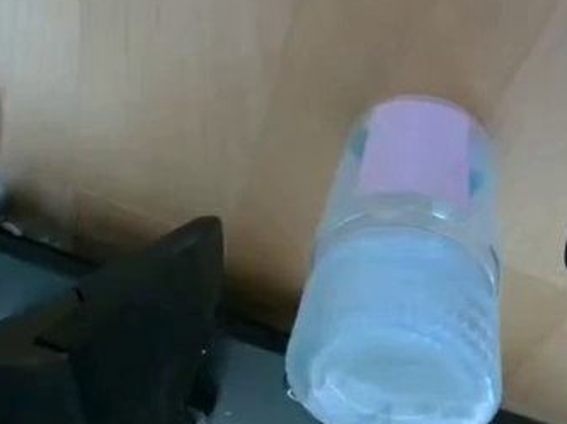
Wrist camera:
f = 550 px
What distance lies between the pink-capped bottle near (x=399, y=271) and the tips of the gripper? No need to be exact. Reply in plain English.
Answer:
roughly 3 centimeters
